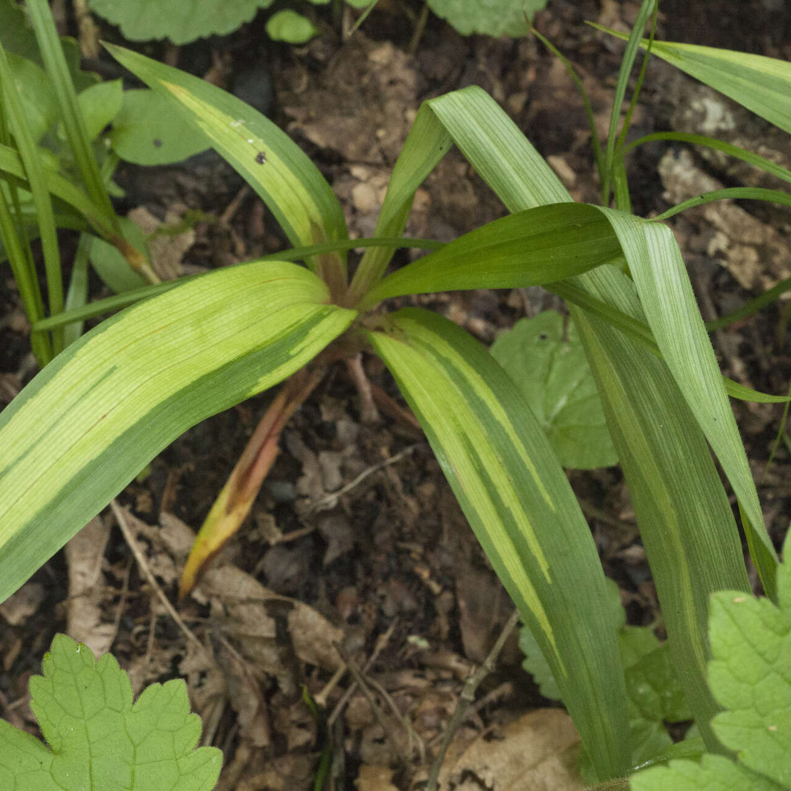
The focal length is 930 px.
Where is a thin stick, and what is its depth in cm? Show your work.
Pixel: (147, 571)
Edges: (111, 502), (200, 648)
Span in pixels = √((200 − 111)² + (648 − 502)²) = 171 px
Physical span ≈ 4.7 cm
Depth = focal length × physical span / span in pixels = 930 × 4.7 / 171 = 25.6 cm
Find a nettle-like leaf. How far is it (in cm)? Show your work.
Pixel: (558, 388)
Edges: (523, 320), (598, 467)
Span in pixels = √((598 − 523)² + (467 − 320)²) = 165 px
Physical span ≈ 4.3 cm
Depth = focal length × physical span / span in pixels = 930 × 4.3 / 165 = 24.2 cm
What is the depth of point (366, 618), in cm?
25.3
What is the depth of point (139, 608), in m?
0.26
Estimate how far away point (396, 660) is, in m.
0.25
